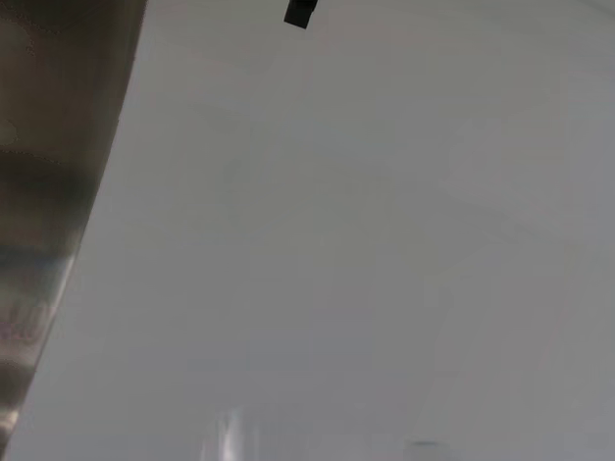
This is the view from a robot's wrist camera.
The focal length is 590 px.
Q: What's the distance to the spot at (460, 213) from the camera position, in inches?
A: 15.3 inches
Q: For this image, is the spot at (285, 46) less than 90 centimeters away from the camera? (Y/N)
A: Y
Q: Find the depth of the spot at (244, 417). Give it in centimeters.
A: 37.0 centimeters
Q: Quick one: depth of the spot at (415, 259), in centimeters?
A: 38.2 centimeters
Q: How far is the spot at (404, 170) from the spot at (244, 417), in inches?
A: 7.4 inches
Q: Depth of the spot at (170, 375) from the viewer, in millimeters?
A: 364 millimeters
